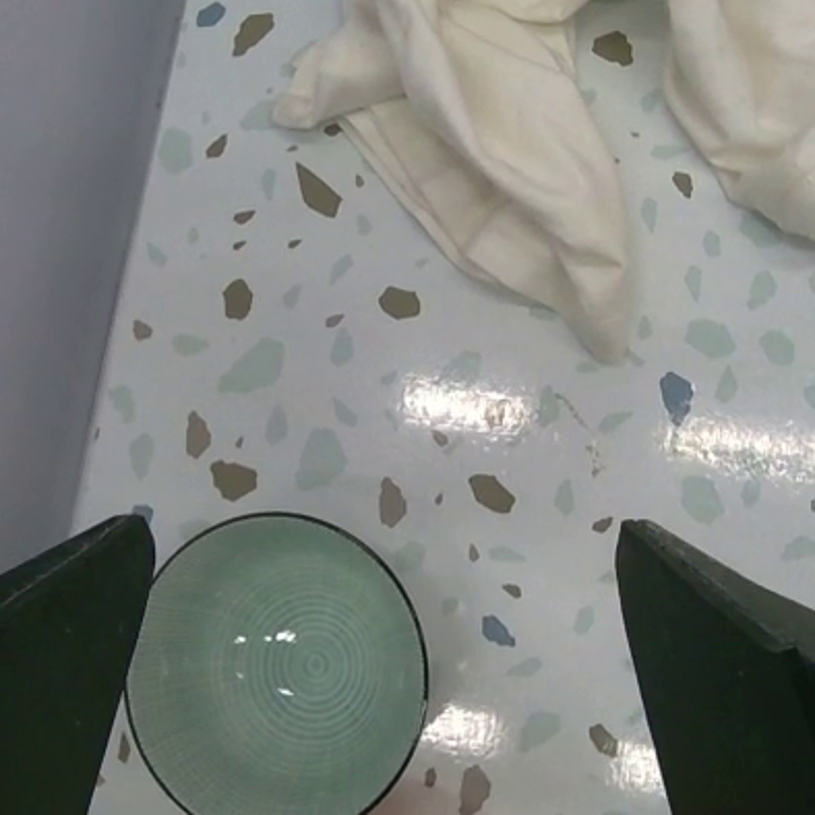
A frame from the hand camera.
i need the depth for the patterned bowl at 278,673
Answer in mm. A rough figure will do.
Answer:
~327 millimetres.
is the gripper right of the patterned bowl at 278,673
Answer:
Yes.
